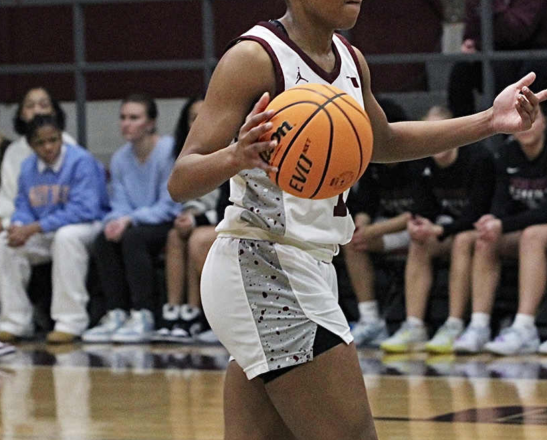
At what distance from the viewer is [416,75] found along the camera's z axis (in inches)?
673

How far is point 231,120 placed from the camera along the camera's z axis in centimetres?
575

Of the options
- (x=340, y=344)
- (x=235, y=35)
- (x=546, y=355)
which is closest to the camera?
(x=340, y=344)

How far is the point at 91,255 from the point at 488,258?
3060 millimetres

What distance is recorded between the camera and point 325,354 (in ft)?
18.6

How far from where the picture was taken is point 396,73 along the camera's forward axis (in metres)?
17.2

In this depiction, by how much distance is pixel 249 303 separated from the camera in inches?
228

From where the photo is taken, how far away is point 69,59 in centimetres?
1930

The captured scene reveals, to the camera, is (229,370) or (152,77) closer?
(229,370)

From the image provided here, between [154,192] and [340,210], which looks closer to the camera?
[340,210]

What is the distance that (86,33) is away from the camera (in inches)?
756

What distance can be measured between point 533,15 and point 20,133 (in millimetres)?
3398

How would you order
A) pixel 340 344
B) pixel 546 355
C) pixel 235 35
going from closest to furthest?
1. pixel 340 344
2. pixel 546 355
3. pixel 235 35

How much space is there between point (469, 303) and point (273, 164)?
10.2m

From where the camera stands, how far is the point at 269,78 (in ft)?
19.0

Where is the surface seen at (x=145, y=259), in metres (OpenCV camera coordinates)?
(-0.75, 0.23, 16.77)

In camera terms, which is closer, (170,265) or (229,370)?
(229,370)

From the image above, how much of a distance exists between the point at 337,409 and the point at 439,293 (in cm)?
1058

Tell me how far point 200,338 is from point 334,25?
10.7 metres

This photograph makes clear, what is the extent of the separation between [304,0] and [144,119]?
11152 mm

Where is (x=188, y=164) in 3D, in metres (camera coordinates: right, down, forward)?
(-0.17, -0.11, 5.67)

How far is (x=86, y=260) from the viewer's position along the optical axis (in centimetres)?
1711

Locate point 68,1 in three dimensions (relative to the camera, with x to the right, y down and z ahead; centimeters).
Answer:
(-131, -140, 1824)
